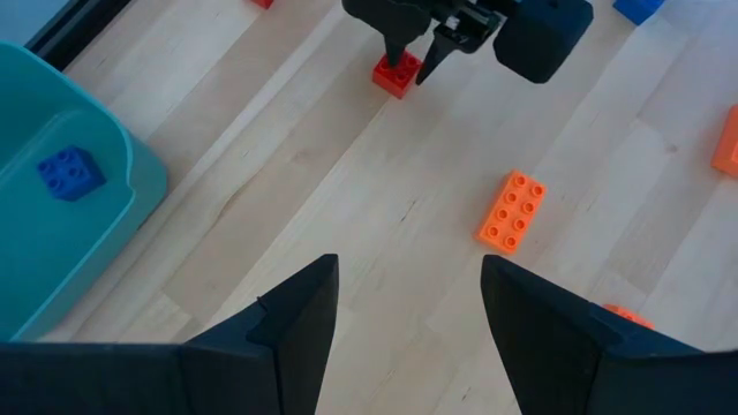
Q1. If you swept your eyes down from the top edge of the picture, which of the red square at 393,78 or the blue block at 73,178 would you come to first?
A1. the red square

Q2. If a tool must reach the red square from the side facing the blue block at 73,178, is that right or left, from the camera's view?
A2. left

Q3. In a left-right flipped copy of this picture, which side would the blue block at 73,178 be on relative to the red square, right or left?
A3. right

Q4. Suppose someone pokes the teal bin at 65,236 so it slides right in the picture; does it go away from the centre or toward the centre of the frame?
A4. toward the centre

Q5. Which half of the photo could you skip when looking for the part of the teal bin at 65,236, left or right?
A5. right

